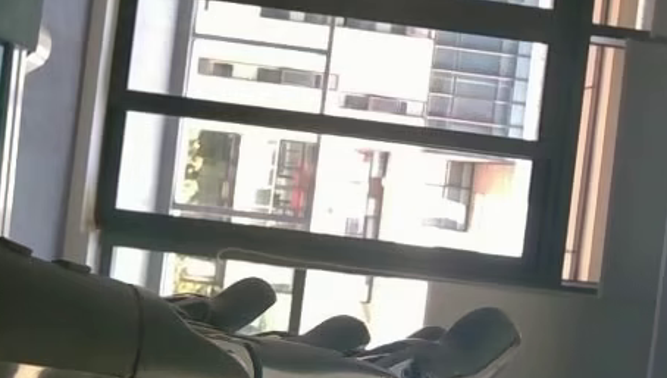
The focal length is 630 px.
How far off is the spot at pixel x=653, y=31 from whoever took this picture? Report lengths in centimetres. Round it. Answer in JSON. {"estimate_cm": 222}
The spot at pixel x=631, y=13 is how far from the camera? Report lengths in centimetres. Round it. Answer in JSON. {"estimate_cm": 227}
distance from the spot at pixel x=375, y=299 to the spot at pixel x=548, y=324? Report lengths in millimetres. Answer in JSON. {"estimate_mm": 634}
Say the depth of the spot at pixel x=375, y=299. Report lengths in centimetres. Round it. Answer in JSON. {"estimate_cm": 241}
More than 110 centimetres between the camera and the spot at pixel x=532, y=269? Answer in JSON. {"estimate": true}
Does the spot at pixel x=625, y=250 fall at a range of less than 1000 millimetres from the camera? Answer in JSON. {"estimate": false}
